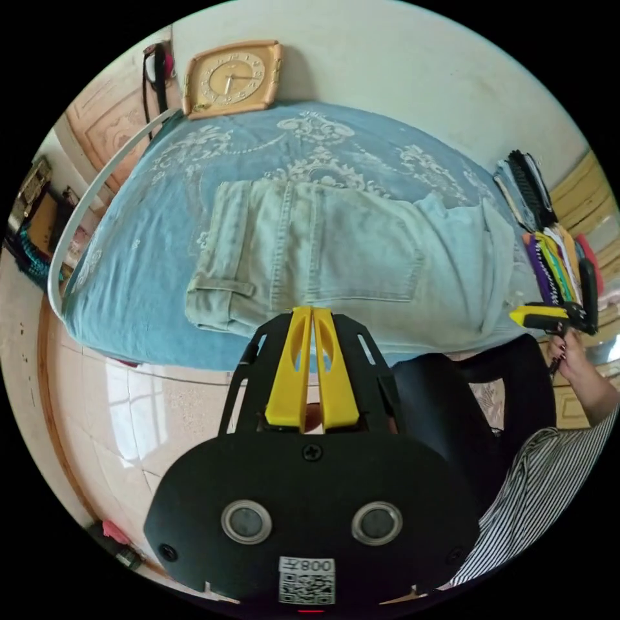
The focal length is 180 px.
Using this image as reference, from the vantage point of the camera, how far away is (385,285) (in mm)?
378

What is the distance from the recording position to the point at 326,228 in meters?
0.38

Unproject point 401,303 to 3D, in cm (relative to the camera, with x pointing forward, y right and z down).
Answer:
(36.8, 19.4, -2.9)

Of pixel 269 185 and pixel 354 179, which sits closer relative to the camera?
pixel 269 185

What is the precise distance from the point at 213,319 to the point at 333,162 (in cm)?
65.6

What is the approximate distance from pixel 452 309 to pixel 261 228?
48.9 cm

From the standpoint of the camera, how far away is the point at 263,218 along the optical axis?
1.187 ft

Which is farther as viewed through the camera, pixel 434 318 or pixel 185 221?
pixel 185 221

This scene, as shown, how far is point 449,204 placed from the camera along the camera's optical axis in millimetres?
533

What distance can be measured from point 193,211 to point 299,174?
1.216ft

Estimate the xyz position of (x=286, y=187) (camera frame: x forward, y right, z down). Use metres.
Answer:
(0.372, -0.064, -0.312)

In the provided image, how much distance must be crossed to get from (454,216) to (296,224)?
1.692 ft

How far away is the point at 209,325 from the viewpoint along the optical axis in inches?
12.84

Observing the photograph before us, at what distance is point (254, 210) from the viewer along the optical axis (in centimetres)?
36.3

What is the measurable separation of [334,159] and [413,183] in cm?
32.4

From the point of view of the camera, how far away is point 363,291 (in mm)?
375

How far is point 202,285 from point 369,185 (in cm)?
58.1

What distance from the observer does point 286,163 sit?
497 mm

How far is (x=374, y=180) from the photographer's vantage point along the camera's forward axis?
0.51 metres

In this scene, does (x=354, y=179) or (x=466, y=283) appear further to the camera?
(x=354, y=179)

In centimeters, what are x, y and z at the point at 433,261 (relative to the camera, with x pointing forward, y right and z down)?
(38.6, 30.3, -13.9)
